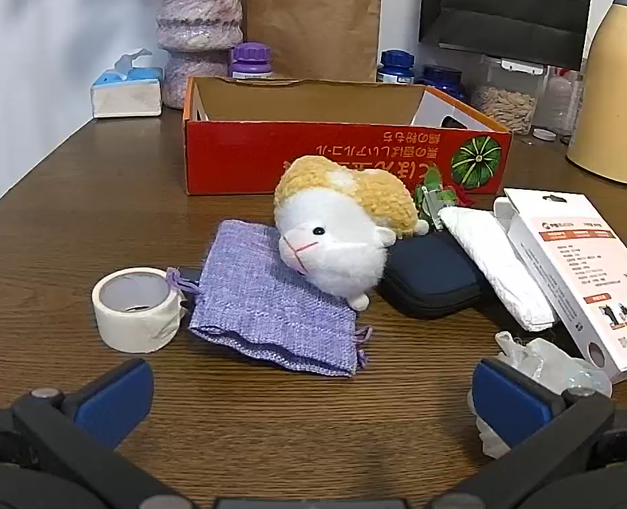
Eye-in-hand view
### What's the distance to the point at (552, 354) from the camera position?
21.2 cm

### What's the distance to the point at (51, 51) from the camera position?
75.8 cm

### What's the distance to the point at (341, 86) from the camera position?
64.6 cm

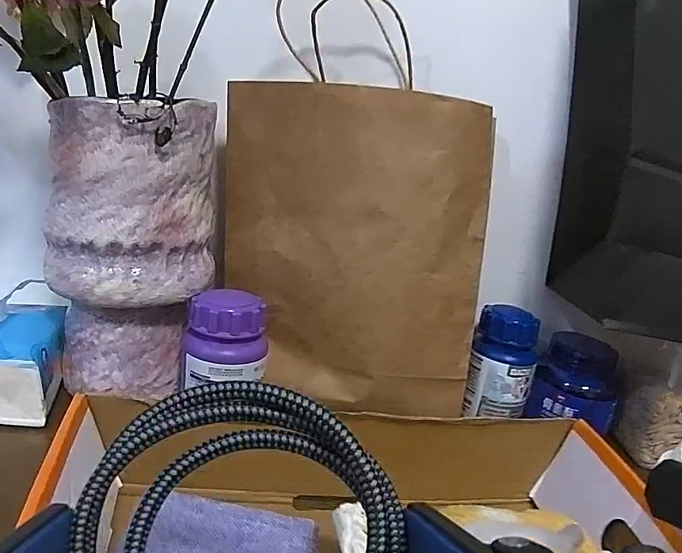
### What's the distance to the point at (283, 100) from the camera position?
42.9 cm

### What's the distance to the point at (139, 388) from the camera position?
42.5 cm

### What's the distance to the point at (301, 338) from the camera position?
46.1 cm

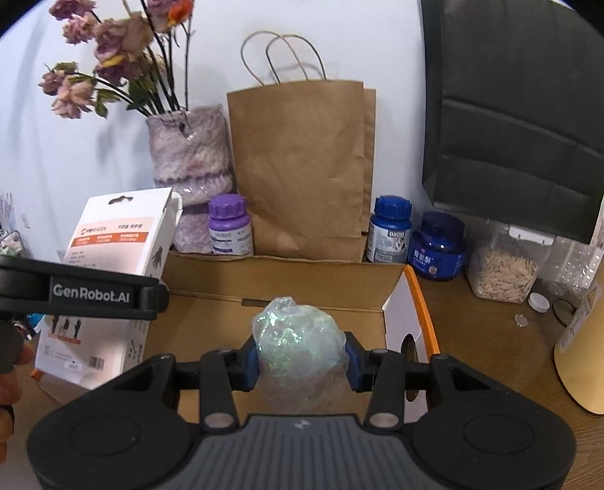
### What's the distance to the point at (95, 131) from the camera position?
49.9 cm

### What's the distance to the point at (308, 68) from the camera position?
34.0 cm

### What's the distance to the point at (350, 189) from the camera position?
35.8 cm

